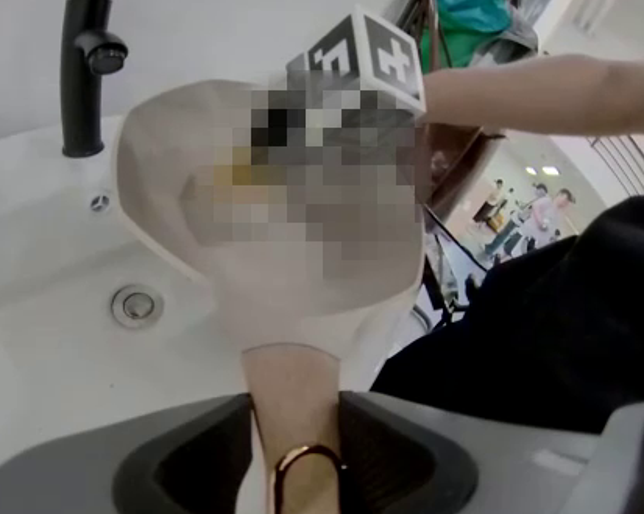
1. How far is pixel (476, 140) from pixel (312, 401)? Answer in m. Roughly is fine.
I get 0.55 meters.
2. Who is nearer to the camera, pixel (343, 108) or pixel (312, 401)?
Going with pixel (312, 401).
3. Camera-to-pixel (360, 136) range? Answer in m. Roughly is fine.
It's about 0.18 meters away.
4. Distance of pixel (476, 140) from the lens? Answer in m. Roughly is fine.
Approximately 0.43 meters.
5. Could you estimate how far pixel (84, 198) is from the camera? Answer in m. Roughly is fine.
Pixel (84, 198) sits about 0.17 meters away.
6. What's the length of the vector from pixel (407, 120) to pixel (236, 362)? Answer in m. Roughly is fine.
Looks like 0.29 meters.
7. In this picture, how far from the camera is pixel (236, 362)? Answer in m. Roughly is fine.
Estimated at 0.25 meters.
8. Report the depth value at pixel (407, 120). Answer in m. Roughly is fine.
Close to 0.17 meters.
